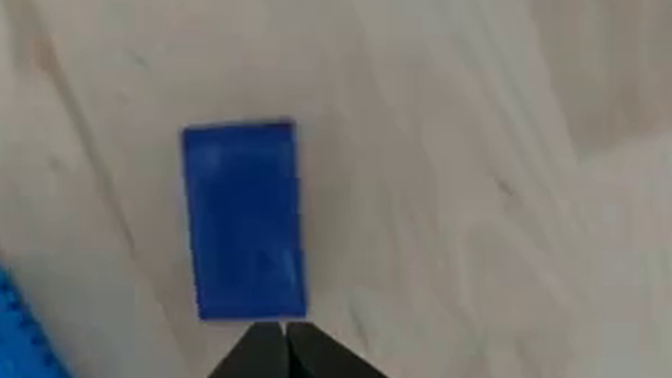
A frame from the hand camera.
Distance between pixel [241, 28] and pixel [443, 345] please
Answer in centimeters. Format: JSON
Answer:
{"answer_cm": 11.9}
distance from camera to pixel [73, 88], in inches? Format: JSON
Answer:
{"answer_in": 9.1}
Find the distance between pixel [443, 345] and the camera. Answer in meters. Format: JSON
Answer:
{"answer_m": 0.238}
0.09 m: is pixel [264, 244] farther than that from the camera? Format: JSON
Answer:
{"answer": true}
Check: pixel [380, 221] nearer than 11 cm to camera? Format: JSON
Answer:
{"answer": false}
